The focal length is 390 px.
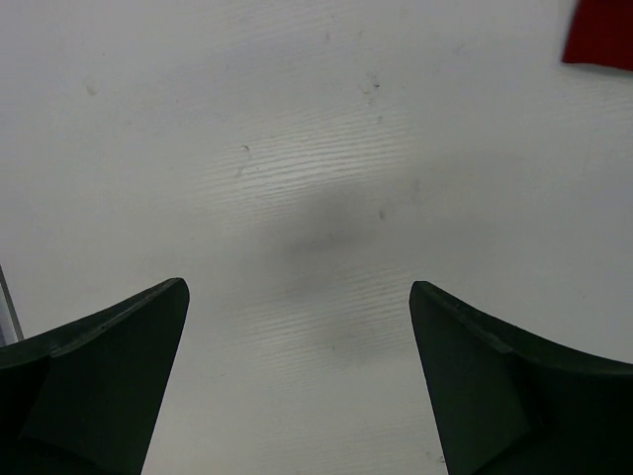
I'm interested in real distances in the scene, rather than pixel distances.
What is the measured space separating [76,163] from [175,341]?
0.620 feet

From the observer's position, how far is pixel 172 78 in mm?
256

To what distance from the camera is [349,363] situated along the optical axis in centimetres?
28.0

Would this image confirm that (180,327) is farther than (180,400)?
No

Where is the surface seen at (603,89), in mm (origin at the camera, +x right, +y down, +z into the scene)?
(190, -101, 249)

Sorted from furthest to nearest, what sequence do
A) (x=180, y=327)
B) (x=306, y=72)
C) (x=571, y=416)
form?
(x=306, y=72)
(x=180, y=327)
(x=571, y=416)

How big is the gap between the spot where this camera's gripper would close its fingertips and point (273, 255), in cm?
12.3

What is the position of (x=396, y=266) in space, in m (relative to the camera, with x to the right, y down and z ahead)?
(0.058, 0.016, 0.269)

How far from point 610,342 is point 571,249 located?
7.5 cm

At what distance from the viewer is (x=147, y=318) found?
117 mm

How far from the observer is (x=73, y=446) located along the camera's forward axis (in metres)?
0.080

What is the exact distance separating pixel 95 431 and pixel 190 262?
19.1 centimetres

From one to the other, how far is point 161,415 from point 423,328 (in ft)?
0.790

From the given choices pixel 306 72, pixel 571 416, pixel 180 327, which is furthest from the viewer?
pixel 306 72

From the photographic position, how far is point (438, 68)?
25.0 cm

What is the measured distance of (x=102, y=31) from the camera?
25.3 cm

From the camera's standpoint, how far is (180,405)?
28.8 cm

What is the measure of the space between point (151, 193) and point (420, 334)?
20.9cm

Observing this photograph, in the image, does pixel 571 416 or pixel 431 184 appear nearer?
pixel 571 416

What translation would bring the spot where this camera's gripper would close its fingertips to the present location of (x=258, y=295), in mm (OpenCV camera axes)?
(-33, 20, 125)

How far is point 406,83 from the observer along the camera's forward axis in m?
0.252

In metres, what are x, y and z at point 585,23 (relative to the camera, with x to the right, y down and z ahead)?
(0.173, -0.140, 0.243)

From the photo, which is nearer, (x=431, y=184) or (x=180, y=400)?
(x=431, y=184)

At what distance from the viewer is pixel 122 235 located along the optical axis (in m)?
0.271

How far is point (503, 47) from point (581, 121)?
71mm

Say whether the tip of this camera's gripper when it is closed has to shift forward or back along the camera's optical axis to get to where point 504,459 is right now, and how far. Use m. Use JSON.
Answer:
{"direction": "back", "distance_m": 0.068}

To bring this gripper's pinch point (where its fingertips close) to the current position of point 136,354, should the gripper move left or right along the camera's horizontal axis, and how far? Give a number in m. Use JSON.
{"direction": "left", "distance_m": 0.044}
